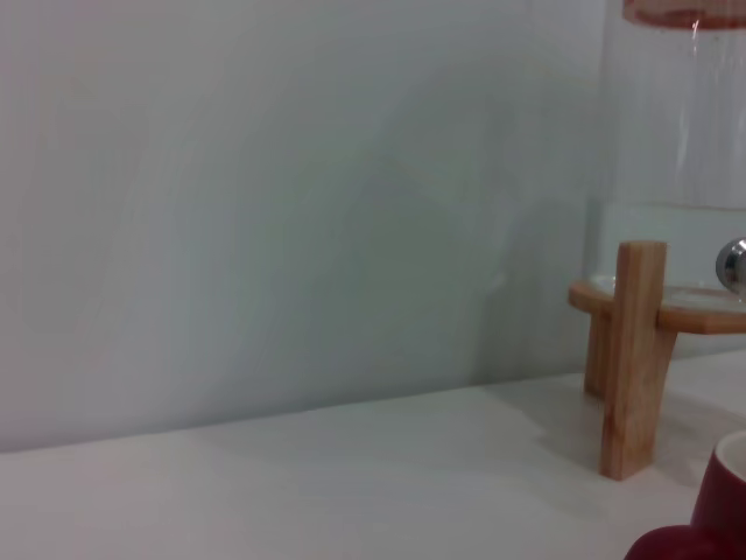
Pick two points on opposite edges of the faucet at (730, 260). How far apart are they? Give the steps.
True size ≈ 2.8 cm
Edge pixels: (730, 242), (730, 291)
Apparent size = 291 - 242 = 49 px
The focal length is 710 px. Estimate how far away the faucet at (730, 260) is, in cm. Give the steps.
Depth = focal length × true size / apparent size = 710 × 2.8 / 49 = 40.6 cm
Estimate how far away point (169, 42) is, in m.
0.438
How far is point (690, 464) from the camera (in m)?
0.450
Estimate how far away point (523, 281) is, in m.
0.604
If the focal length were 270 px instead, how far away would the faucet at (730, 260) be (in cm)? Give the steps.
Depth = focal length × true size / apparent size = 270 × 2.8 / 49 = 15.4 cm
